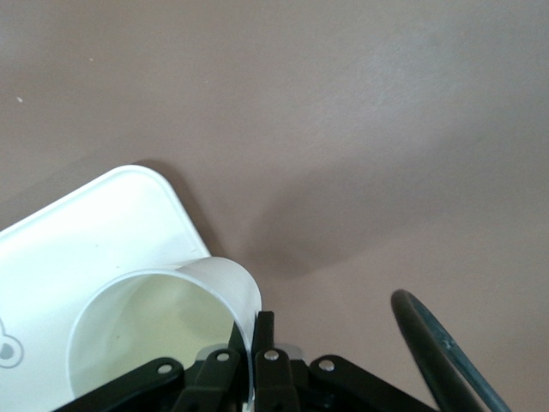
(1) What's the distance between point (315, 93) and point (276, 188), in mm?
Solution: 77 mm.
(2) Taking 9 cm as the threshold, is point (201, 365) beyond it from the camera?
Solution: Yes.
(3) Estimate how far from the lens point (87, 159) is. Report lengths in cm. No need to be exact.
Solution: 26 cm.
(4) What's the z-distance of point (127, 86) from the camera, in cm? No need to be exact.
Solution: 25 cm.
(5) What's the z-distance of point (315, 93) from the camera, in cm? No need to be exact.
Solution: 25 cm.
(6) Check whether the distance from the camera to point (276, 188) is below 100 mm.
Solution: No.
